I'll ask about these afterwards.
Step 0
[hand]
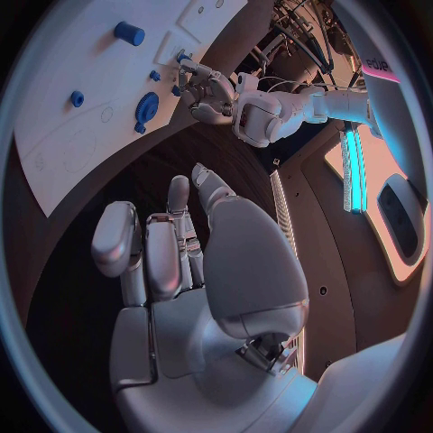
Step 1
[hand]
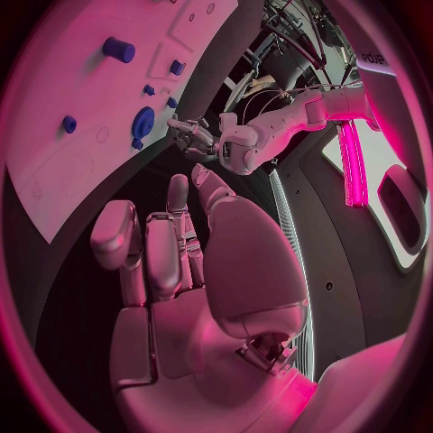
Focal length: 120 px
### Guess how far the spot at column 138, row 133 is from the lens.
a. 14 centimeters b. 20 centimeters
b. 20 centimeters

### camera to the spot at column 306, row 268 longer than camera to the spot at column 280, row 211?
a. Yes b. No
b. No

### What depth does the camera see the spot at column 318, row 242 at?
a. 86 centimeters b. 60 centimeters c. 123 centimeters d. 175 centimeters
c. 123 centimeters

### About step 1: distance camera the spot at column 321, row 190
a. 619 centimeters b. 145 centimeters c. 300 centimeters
b. 145 centimeters

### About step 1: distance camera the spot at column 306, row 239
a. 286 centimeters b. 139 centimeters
b. 139 centimeters

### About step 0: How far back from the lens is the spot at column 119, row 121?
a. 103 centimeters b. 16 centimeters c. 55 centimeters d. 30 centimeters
b. 16 centimeters

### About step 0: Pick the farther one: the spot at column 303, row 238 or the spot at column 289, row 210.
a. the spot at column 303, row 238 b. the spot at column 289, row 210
b. the spot at column 289, row 210

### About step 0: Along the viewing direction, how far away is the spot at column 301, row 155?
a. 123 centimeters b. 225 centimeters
b. 225 centimeters

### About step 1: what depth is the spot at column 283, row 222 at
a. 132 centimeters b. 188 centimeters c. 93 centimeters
b. 188 centimeters

